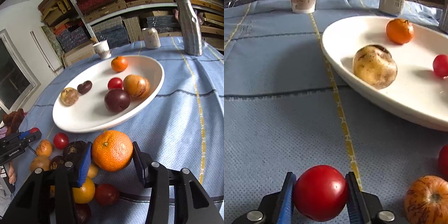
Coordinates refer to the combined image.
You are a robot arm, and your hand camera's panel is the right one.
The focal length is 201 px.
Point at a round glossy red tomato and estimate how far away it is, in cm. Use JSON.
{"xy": [320, 192], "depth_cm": 10.0}
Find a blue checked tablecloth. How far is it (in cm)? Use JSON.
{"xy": [224, 126], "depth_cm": 17.4}
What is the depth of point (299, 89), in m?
0.210
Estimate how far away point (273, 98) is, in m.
0.201
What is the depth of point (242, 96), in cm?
20.2
